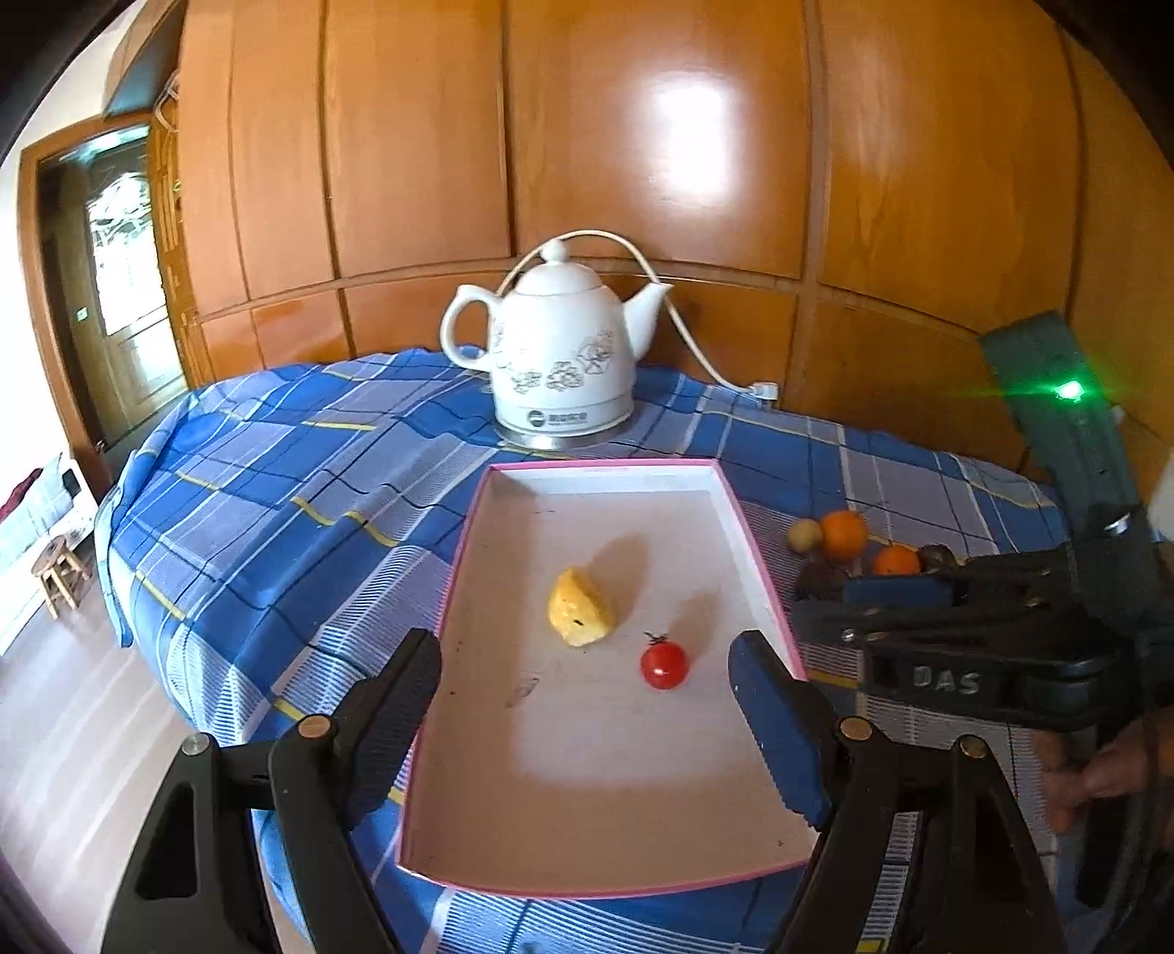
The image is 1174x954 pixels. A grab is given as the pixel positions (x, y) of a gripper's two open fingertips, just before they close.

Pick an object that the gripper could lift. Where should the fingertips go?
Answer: [[621, 667], [704, 681]]

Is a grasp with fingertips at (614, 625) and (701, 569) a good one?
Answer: No

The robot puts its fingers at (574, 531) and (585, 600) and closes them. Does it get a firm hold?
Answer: No

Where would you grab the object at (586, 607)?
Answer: [[531, 622], [631, 616]]

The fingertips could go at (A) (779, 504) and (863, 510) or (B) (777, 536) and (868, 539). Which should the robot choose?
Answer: B

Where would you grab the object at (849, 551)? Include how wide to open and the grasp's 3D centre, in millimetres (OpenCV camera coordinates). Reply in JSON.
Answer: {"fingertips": [[780, 538], [869, 544]], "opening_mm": 78, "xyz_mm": [185, 22, 308]}

